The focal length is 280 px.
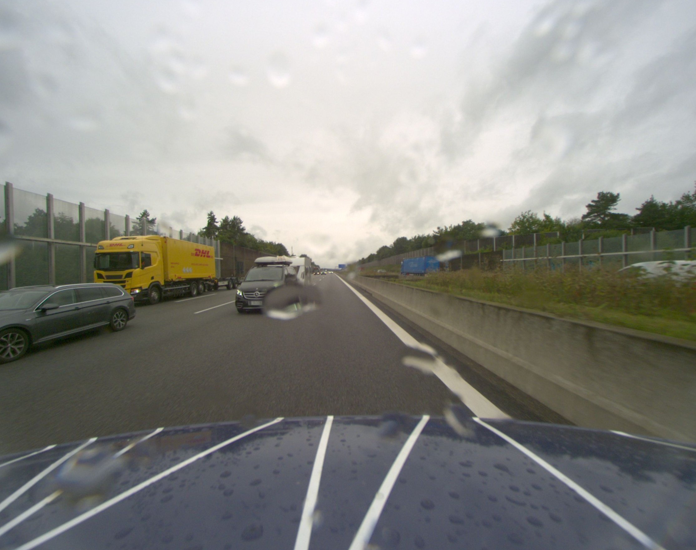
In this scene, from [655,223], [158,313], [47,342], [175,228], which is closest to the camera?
[47,342]

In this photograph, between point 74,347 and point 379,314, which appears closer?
point 74,347

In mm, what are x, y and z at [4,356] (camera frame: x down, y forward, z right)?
(1527, 4944, -6483)

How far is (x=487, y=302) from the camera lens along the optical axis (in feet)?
21.7

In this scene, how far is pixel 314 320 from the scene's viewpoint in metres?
9.47

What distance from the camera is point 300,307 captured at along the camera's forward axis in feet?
41.7

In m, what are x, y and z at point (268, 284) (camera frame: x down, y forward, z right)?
(0.36, 10.72, -3.09)

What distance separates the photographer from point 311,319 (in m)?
9.69

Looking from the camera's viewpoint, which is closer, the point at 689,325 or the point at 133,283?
the point at 689,325

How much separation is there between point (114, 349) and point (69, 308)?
1.71 metres

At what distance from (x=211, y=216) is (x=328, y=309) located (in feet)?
243

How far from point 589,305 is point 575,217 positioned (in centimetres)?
8081

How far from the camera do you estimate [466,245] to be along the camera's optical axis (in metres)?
77.2

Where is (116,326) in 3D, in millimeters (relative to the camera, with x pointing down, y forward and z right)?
(1481, 7738, -6658)

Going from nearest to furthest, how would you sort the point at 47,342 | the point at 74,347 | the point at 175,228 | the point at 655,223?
the point at 47,342 < the point at 74,347 < the point at 175,228 < the point at 655,223

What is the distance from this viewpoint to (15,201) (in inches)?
523

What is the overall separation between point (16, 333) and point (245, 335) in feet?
14.5

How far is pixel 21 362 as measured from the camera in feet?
17.3

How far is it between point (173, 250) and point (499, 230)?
238 ft

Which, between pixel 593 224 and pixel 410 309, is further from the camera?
pixel 593 224

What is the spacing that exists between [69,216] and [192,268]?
736 cm

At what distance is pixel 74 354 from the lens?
6.02 meters

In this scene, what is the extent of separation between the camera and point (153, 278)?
600 inches
